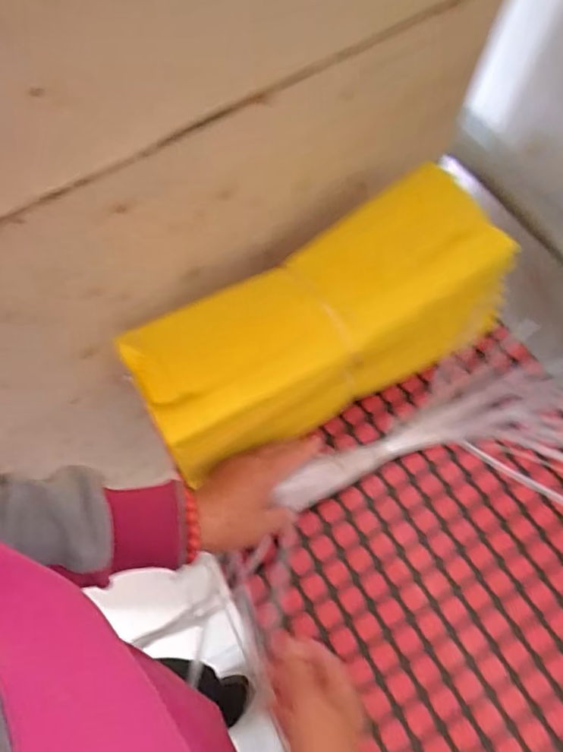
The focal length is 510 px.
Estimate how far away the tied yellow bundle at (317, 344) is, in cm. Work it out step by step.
Opposite edges: (152, 421), (497, 228)
True span ≈ 38.7 cm
Span in pixels = √((497 - 152)² + (421 - 228)²) = 395 px
Depth = focal length × true span / span in pixels = 510 × 38.7 / 395 = 50.0 cm
